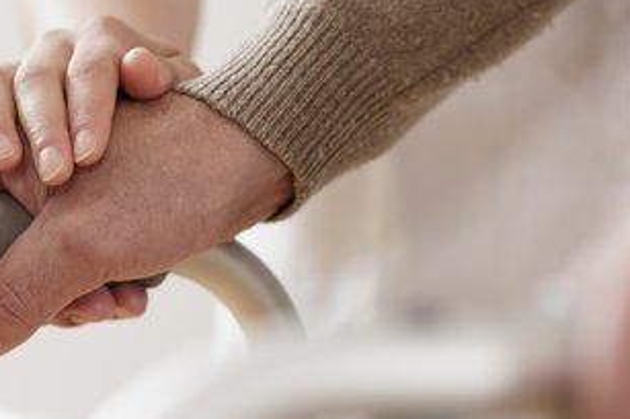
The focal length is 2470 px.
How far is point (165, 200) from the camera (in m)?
1.100
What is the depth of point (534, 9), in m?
1.203
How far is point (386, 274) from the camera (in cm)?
146.0
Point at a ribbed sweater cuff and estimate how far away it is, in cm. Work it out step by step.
Position in the image: (296, 93)
Endpoints: (253, 37), (339, 150)
Size in the image = √((339 - 253)² + (150 - 37)²) = 142 px
Actual size ≈ 6.5 cm
Depth = focal length · actual size / size in the image = 2470 · 6.5 / 142 = 113.1 cm
